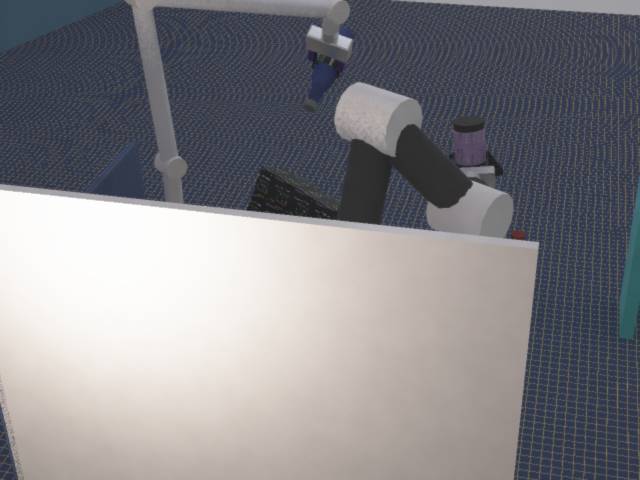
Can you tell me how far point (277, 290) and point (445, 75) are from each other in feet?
13.346

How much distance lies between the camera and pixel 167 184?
2.388 m

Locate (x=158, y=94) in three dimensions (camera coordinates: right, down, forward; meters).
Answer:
(-0.352, -0.317, 2.262)

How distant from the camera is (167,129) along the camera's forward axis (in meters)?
2.312

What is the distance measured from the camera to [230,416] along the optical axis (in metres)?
1.857

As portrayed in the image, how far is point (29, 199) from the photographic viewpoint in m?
1.713

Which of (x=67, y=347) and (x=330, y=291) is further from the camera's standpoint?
(x=67, y=347)

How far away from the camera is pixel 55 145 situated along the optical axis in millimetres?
4924

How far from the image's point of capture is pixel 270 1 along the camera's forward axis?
88.31 inches

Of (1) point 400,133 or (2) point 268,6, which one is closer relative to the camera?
(1) point 400,133

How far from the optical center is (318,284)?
5.448 ft

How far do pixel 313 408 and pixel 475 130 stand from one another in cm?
69.2

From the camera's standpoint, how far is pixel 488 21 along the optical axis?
6.275m

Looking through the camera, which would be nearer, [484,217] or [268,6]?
[484,217]

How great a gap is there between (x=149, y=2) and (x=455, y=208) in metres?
0.791

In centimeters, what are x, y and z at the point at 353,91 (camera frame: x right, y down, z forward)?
(6.0, -26.7, 186.7)

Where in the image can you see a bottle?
[469,141]

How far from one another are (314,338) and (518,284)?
357 mm
